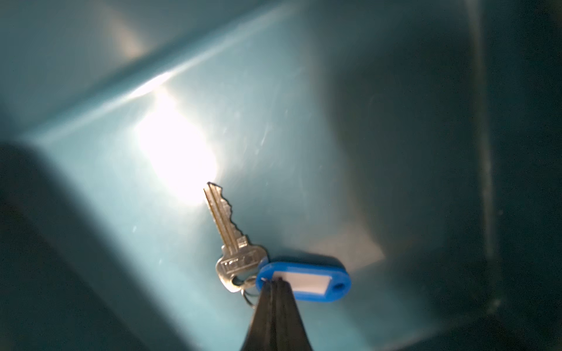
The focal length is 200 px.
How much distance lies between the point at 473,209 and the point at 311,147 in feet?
0.283

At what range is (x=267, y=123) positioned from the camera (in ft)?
0.263

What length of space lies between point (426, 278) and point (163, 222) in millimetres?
137

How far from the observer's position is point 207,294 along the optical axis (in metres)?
0.103

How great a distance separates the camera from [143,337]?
0.108 meters

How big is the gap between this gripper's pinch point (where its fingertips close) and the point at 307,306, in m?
0.026

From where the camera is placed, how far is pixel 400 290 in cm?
10.7

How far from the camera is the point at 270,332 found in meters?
0.064

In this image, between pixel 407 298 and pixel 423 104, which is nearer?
pixel 423 104

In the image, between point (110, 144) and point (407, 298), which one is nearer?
point (110, 144)

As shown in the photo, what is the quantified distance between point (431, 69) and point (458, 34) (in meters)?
0.014

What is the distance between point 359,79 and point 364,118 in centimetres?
1.4

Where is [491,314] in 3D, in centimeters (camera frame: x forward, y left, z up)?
(11.2, -12.4, -7.3)

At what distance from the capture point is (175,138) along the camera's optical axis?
0.262 feet

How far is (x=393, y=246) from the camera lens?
9.9 cm

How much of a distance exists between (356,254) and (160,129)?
104mm

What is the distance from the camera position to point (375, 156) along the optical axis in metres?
0.086

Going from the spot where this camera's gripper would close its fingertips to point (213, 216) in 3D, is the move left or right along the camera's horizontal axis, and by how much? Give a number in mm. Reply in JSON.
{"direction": "left", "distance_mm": 29}

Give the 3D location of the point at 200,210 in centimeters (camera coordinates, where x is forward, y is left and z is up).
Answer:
(8.9, 3.4, -1.4)

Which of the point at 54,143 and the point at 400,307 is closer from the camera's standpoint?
the point at 54,143

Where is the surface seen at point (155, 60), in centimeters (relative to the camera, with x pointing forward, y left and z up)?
(7.2, 4.4, 4.0)

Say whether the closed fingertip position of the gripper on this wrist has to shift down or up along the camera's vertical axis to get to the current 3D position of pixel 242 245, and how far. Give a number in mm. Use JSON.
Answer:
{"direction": "up", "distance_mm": 20}

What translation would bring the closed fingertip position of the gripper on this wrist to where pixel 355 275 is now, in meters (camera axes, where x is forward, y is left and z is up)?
(0.007, -0.041, 0.003)

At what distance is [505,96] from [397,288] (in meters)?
0.094

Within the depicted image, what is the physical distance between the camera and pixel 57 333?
81 millimetres
